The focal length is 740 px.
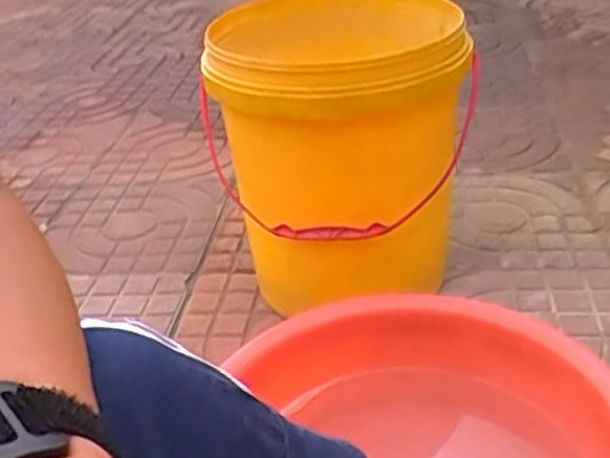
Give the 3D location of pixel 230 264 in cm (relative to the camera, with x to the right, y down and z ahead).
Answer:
(-11.0, 5.3, 109.7)

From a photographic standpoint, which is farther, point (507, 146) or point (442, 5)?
point (507, 146)

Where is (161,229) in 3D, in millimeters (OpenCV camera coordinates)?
(-233, 0, 1220)

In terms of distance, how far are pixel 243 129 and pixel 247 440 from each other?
0.578 meters

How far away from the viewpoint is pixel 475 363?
738 mm

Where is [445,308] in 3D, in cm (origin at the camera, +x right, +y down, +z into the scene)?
(14.2, 8.0, 74.6)

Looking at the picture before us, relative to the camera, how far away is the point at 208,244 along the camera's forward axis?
1.146m

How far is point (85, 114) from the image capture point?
170.8cm

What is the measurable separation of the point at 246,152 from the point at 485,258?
1.222 ft

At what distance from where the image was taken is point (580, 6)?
5.276 feet

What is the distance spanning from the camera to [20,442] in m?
0.171

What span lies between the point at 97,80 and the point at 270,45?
3.535ft

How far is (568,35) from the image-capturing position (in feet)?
5.184

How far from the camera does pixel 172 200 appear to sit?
1.256 metres

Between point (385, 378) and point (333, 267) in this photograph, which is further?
point (333, 267)

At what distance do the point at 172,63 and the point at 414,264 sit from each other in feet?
4.086

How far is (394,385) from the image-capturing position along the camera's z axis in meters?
0.784

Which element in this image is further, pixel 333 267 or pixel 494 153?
pixel 494 153

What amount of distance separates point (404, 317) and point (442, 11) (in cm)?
36.4

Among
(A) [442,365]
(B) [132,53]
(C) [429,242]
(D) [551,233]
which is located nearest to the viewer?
(A) [442,365]

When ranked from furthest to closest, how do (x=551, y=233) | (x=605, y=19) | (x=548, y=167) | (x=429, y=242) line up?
(x=605, y=19)
(x=548, y=167)
(x=551, y=233)
(x=429, y=242)

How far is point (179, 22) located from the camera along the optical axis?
2138mm

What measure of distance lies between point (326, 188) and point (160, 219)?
49.4 cm
